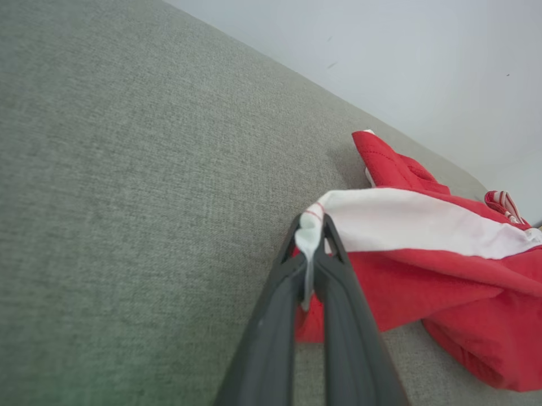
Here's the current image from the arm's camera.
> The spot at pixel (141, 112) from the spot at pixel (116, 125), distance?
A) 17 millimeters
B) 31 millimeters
A
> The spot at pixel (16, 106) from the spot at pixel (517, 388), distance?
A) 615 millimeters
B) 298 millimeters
B
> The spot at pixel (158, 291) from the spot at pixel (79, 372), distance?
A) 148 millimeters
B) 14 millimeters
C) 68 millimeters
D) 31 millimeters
D
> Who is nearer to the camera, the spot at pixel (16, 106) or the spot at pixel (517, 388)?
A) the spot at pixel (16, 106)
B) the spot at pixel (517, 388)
A
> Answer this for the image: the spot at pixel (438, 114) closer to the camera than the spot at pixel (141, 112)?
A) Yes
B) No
B
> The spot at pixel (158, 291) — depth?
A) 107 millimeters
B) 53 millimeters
A
